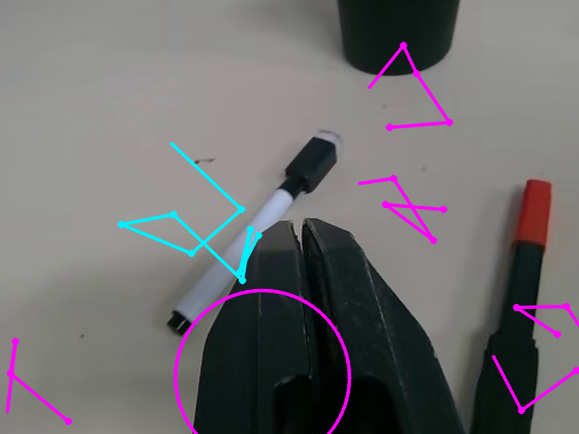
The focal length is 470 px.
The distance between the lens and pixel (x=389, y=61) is 10 in.
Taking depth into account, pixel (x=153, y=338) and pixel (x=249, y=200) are 3 in apart.
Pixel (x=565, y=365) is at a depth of 6 in.
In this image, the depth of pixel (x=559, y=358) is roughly 6 in.
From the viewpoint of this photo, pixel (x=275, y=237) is 3 in away.
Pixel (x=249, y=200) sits 8 in from the camera.
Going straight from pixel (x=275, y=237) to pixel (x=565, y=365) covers 4 in.
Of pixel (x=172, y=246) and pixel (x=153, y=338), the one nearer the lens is pixel (x=153, y=338).
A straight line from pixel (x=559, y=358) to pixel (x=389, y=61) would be 6 in long.
